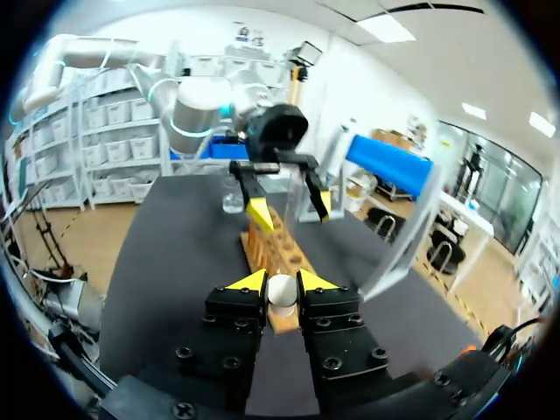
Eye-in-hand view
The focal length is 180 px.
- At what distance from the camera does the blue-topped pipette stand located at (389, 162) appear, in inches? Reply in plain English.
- In this image, the depth of the blue-topped pipette stand located at (389, 162) is roughly 12.0 inches.
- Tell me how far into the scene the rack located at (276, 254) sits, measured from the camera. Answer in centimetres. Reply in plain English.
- From the viewpoint of this photo, the rack located at (276, 254) is 28.5 centimetres away.
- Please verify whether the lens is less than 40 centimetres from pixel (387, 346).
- yes
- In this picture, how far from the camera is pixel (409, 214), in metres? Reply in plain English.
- Measured from the camera, pixel (409, 214) is 2.599 metres away.
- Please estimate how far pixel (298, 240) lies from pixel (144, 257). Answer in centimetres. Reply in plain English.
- A straight line from pixel (298, 240) to pixel (144, 257) would be 36.5 centimetres long.
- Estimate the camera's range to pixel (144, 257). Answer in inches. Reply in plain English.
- Pixel (144, 257) is at a depth of 11.6 inches.
